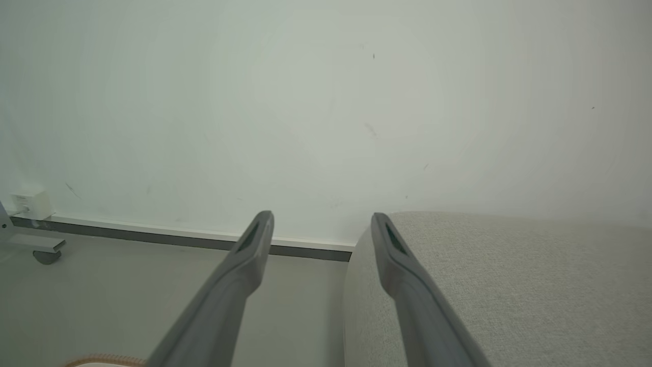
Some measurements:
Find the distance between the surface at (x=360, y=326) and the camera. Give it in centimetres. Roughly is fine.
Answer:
about 34 centimetres
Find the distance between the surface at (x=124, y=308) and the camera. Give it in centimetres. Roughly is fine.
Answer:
about 60 centimetres
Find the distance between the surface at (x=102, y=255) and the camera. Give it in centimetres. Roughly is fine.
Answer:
about 75 centimetres
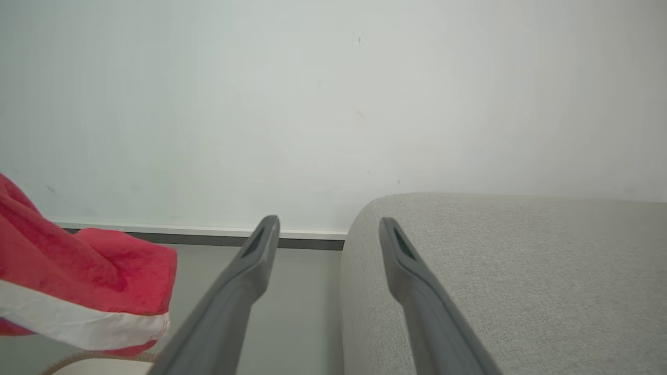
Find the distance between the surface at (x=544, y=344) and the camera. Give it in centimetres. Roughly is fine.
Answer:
about 21 centimetres
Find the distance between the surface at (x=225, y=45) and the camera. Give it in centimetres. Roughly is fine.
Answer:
about 55 centimetres
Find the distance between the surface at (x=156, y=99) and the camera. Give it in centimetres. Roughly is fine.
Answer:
about 60 centimetres
